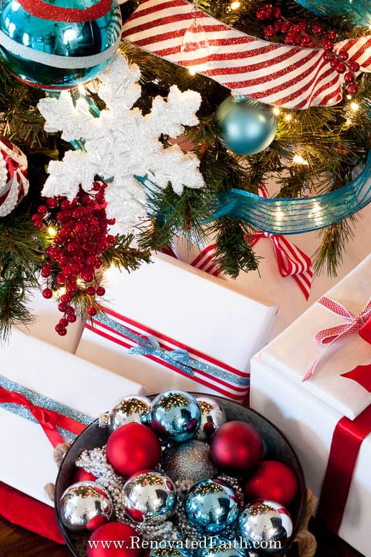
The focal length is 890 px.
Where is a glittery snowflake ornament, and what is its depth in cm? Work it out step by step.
Position in the image: (122, 143)
Endpoints: (46, 130), (194, 154)
Apparent size = √((194 - 46)² + (154 - 130)²) = 150 px
Physical size ≈ 15.7 cm
Distance from the camera = focal length · physical size / apparent size = 890 · 15.7 / 150 = 93.2 cm
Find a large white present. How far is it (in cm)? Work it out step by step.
Position in the image: (177, 330)
Endpoints: (88, 322), (264, 343)
Apparent size = √((264 - 88)² + (343 - 322)²) = 177 px
Physical size ≈ 24.6 cm
Distance from the camera = focal length · physical size / apparent size = 890 · 24.6 / 177 = 123.7 cm
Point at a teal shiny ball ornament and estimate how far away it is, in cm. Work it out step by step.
Position in the image: (245, 125)
Endpoints: (217, 110), (272, 140)
Apparent size = √((272 - 217)² + (140 - 110)²) = 63 px
Physical size ≈ 6.7 cm
Distance from the camera = focal length · physical size / apparent size = 890 · 6.7 / 63 = 94.7 cm
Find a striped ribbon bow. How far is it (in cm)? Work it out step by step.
Position in the image: (288, 255)
Endpoints: (260, 186), (309, 293)
Apparent size = √((309 - 260)² + (293 - 186)²) = 118 px
Physical size ≈ 17.5 cm
Distance from the camera = focal length · physical size / apparent size = 890 · 17.5 / 118 = 132.0 cm
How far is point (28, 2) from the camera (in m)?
0.805
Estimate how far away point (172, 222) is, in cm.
102.3
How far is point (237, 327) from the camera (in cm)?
119.7
